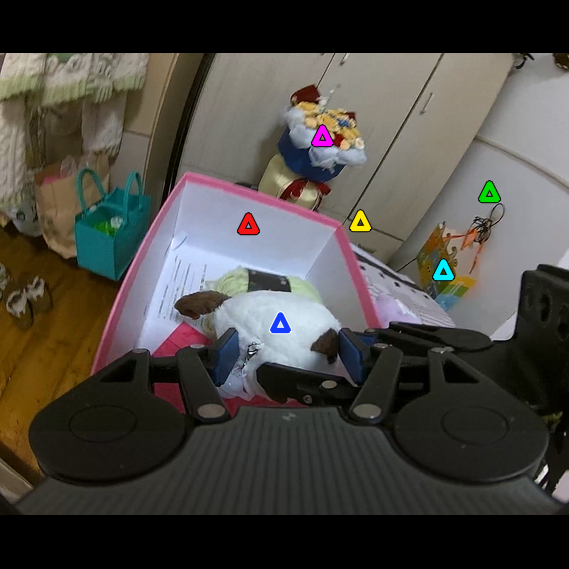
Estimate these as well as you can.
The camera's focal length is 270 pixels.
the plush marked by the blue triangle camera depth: 14.8 cm.
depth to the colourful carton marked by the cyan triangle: 79.0 cm.
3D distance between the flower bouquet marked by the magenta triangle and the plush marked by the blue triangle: 59.4 cm.
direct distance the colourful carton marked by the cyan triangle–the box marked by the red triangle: 74.3 cm.
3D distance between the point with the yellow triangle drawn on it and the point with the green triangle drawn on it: 58.2 cm.
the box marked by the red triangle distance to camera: 32.5 cm.
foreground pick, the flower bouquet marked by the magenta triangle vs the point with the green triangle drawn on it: The flower bouquet marked by the magenta triangle.
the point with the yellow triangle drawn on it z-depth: 110.2 cm.
